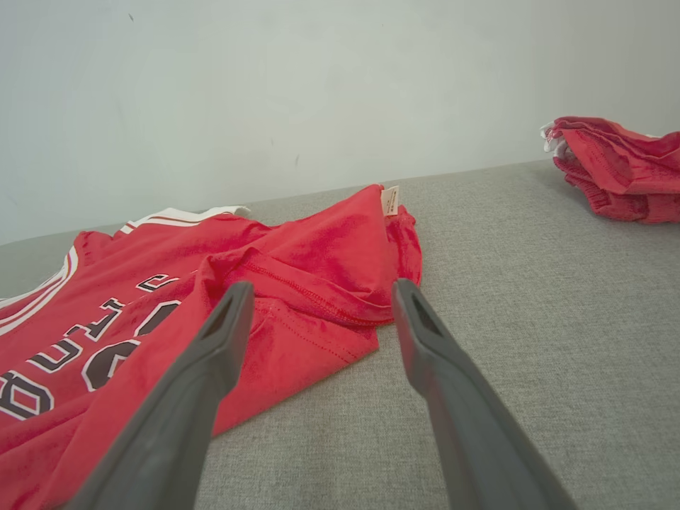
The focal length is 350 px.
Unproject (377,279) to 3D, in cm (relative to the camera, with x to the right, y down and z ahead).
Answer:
(2.3, 1.5, 21.2)

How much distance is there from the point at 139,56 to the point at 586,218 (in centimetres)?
61.9

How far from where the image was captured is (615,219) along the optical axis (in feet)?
0.91

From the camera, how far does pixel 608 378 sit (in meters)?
0.17

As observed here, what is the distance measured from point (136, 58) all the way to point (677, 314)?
689 millimetres

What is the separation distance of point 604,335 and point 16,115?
2.800 ft

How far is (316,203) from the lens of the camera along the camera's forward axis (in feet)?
1.36

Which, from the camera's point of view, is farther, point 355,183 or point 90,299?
point 355,183

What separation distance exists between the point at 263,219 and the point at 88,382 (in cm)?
23.3

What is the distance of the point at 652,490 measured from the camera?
5.12 inches

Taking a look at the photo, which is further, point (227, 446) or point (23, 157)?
point (23, 157)

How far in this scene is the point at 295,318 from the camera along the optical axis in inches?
8.14

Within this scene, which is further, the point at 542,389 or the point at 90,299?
the point at 90,299

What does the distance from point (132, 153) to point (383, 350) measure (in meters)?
0.60

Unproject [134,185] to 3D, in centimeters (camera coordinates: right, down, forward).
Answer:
(-37.3, -12.6, 63.0)

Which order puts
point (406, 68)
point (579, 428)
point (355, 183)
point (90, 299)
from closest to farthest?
point (579, 428) → point (90, 299) → point (406, 68) → point (355, 183)

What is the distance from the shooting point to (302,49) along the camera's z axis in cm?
51.1

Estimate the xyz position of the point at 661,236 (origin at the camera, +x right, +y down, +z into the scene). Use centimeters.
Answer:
(24.2, -1.4, 25.4)

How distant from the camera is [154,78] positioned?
540mm

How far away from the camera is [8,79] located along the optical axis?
550 mm

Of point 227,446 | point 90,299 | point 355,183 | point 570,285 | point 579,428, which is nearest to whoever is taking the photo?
point 579,428

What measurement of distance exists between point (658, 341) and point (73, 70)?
77.1cm

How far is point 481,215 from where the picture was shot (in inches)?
12.45
